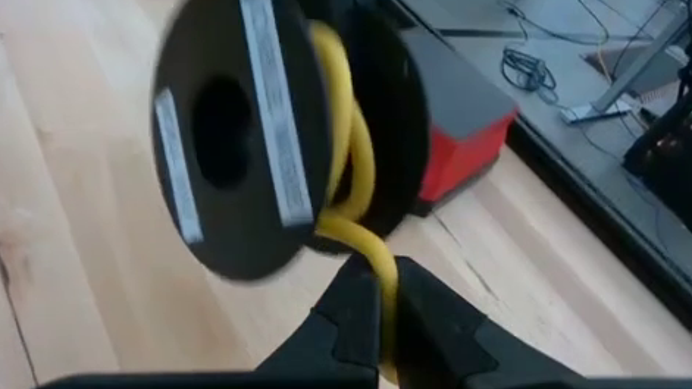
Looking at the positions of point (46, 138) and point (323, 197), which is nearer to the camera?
point (323, 197)

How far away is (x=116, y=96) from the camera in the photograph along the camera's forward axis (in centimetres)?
26.2

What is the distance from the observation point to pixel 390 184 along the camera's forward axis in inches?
4.40

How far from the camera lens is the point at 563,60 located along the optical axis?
2.831m

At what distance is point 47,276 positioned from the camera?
0.605 ft

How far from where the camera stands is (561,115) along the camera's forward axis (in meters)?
2.311

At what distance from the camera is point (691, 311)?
0.312 m

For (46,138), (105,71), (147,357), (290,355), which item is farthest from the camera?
(105,71)

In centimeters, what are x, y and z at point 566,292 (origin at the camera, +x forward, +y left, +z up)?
(29.3, -13.5, -6.1)

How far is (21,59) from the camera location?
0.254 meters

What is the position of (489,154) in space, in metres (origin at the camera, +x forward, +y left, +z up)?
(0.326, -0.098, 0.027)

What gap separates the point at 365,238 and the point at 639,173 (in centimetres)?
247.1

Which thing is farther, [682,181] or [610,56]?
[610,56]

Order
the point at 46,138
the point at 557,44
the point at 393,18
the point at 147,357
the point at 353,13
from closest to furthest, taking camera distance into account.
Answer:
the point at 353,13, the point at 147,357, the point at 46,138, the point at 393,18, the point at 557,44

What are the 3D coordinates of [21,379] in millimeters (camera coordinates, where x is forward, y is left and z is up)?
(159, 111, -63)

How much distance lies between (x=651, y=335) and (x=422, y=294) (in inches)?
11.28

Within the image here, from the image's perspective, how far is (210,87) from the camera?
9.9 centimetres

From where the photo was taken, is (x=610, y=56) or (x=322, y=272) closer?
(x=322, y=272)

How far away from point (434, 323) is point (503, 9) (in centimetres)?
337.6

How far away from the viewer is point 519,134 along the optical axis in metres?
0.376

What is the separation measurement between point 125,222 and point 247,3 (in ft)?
0.500

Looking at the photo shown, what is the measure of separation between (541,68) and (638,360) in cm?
255.7

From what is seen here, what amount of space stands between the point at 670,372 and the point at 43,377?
1.057 ft
